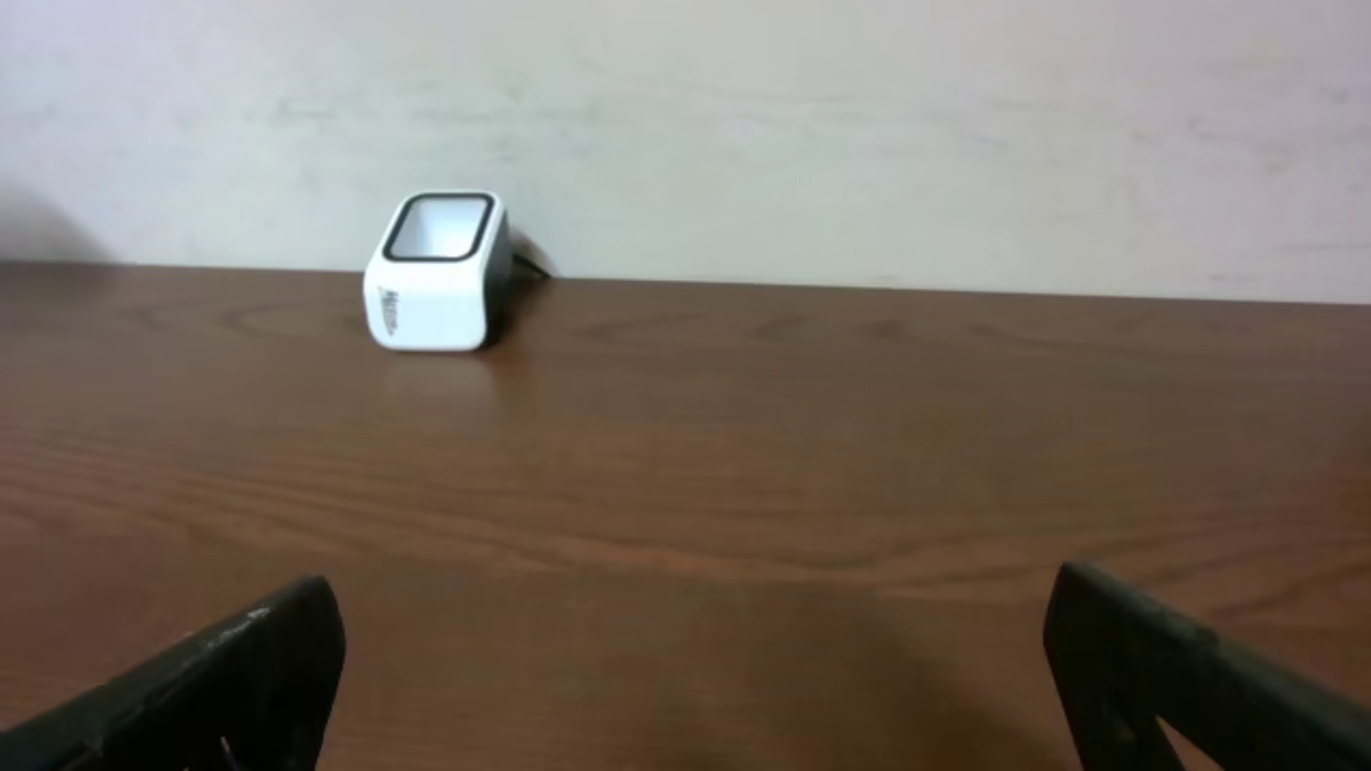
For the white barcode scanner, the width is 10.3 cm.
